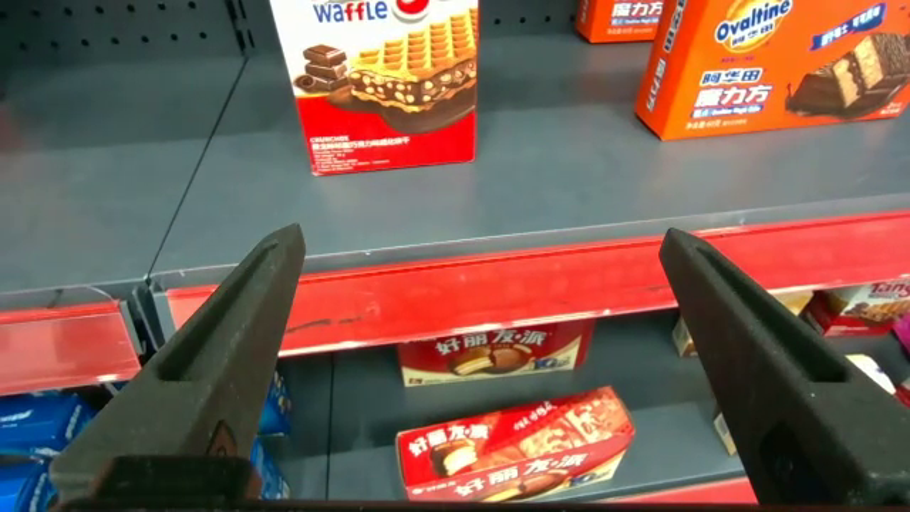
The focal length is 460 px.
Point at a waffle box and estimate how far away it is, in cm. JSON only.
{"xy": [380, 54], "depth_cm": 25.4}
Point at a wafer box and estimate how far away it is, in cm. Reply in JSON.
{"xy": [519, 454], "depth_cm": 48.1}
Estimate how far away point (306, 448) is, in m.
0.602
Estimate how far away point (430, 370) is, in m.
0.654
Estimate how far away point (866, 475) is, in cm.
6.2
